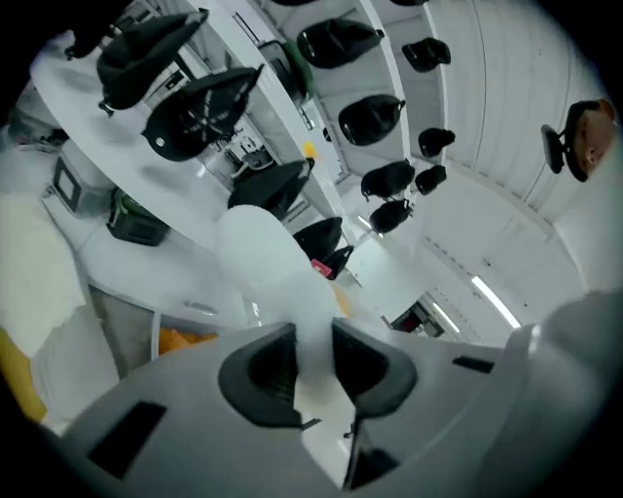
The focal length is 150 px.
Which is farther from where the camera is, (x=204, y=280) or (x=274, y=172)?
(x=204, y=280)

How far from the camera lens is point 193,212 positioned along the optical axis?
368 mm

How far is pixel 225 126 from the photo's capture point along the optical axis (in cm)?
21.2

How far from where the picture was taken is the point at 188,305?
20.68 inches

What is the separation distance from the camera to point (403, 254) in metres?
4.04

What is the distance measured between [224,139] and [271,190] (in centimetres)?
476.7

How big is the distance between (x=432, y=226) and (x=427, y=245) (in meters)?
0.60

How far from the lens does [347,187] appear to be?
1.11 meters

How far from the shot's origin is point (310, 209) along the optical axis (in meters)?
1.17

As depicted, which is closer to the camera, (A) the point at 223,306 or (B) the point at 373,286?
(A) the point at 223,306

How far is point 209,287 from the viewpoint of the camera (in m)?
0.77

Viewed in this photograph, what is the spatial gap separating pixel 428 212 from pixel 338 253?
267.3 cm

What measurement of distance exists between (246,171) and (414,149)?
273.3 centimetres

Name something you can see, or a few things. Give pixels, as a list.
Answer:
- white plush (282,281)

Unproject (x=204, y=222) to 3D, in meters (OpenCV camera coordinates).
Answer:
(-0.337, -0.082, 0.400)

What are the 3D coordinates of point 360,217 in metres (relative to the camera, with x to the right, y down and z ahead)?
(1.702, -1.087, 4.957)

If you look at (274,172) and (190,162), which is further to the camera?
(190,162)

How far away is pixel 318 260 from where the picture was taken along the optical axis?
0.55 m
